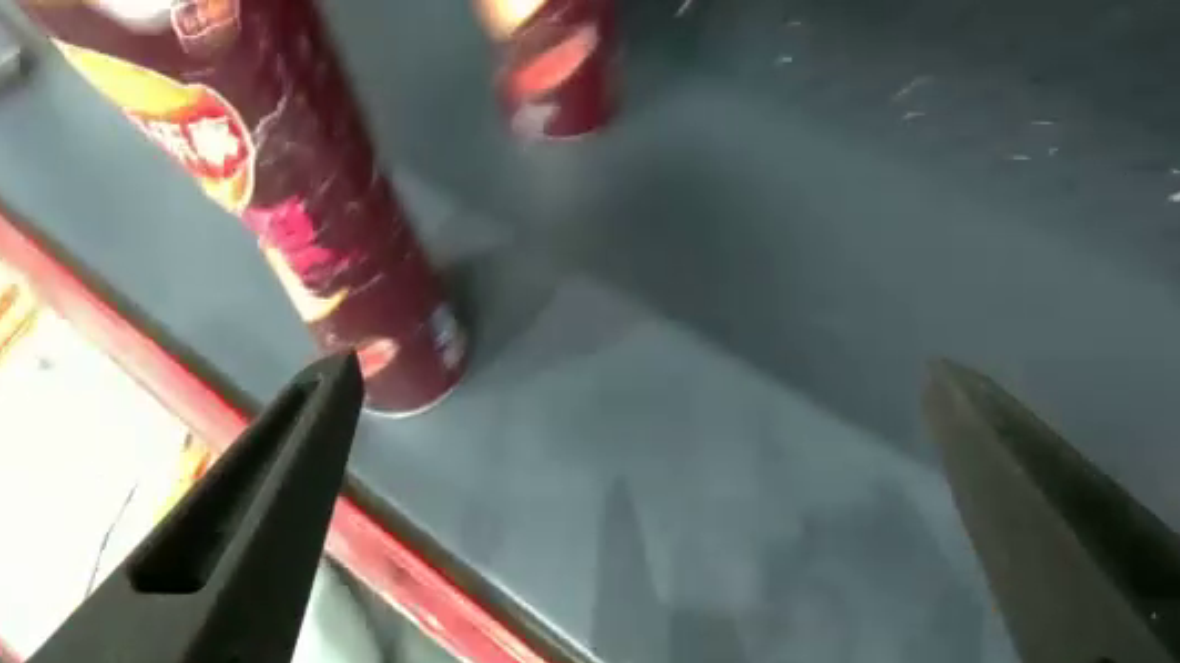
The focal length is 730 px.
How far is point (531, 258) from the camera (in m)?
0.38
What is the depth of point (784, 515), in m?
0.30
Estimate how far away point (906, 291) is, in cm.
35.3
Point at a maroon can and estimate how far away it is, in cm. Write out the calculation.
Position in the image: (564, 89)
Edge pixels: (500, 68), (613, 68)
Apparent size = 613 - 500 = 113 px
True size ~ 5.9 cm
Distance = focal length * true size / apparent size = 730 * 5.9 / 113 = 38.1 cm
